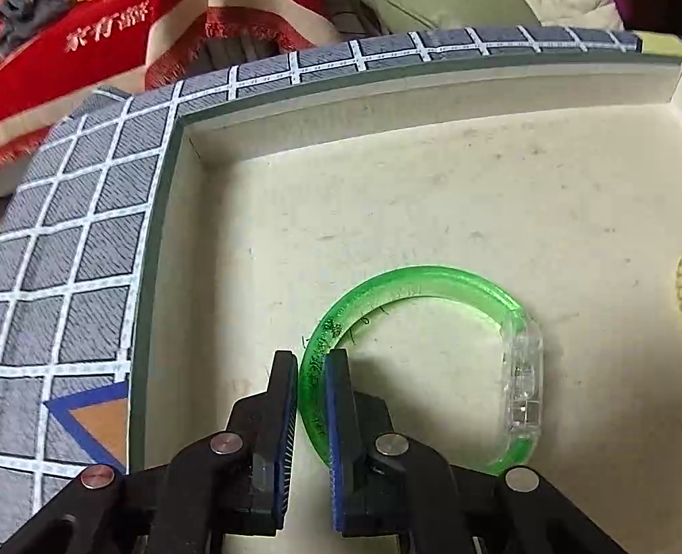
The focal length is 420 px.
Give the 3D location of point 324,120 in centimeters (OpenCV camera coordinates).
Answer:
(-0.7, -7.0, 17.9)

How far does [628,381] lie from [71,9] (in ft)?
4.074

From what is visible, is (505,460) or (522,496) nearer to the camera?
(522,496)

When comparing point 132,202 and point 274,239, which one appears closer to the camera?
point 274,239

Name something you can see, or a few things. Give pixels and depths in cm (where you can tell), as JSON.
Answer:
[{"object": "green bangle", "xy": [416, 367]}, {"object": "shallow cream tray", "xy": [444, 200], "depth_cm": 16.3}]

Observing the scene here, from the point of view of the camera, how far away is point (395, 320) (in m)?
0.139

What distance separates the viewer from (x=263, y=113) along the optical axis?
0.172 meters

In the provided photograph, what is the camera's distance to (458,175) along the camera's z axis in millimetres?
169

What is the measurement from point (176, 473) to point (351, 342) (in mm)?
80

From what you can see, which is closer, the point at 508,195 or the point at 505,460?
the point at 505,460

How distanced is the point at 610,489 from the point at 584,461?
1.5 centimetres

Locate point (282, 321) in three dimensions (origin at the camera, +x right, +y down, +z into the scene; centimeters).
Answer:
(-2.0, 1.6, 14.5)

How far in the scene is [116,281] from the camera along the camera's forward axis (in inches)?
6.53

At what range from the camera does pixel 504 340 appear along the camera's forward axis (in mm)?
129

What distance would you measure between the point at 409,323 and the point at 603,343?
71 millimetres

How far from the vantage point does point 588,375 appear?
0.390 ft

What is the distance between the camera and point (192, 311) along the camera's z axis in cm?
14.4

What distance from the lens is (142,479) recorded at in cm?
6.8
